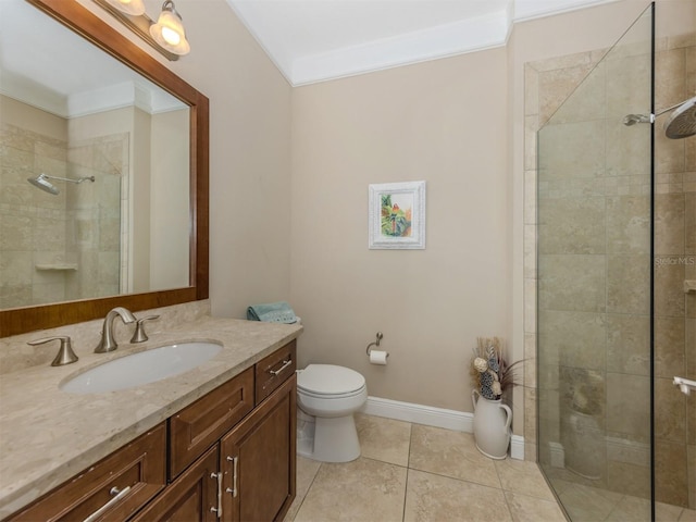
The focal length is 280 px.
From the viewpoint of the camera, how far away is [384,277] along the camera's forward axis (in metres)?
2.05

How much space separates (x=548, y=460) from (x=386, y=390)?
3.20 feet

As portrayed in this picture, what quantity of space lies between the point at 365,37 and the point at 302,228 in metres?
1.45

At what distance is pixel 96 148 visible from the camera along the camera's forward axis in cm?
100

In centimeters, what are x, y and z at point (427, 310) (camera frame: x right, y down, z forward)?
(56, 35, 197)

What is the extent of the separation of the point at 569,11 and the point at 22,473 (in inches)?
105

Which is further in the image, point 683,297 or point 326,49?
point 326,49

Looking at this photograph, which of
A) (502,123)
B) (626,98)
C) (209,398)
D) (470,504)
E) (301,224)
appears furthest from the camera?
(301,224)

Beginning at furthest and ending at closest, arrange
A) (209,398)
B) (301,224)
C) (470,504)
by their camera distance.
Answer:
(301,224) > (470,504) > (209,398)

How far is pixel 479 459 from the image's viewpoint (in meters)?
1.63

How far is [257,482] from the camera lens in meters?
0.98

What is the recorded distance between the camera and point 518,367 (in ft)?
5.45

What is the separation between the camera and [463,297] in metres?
1.89

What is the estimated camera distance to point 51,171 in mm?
873

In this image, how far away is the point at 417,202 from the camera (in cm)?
195

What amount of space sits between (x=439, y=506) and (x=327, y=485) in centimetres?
55

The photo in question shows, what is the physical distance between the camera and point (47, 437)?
1.62 ft

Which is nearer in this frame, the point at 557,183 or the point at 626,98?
the point at 626,98

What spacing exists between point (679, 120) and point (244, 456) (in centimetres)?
205

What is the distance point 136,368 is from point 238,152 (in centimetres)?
123

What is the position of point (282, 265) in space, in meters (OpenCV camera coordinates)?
(-0.50, 0.04, 2.15)

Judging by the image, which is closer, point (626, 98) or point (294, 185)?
point (626, 98)

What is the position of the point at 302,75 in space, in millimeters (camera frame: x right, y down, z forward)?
(-356, -1461, 2213)
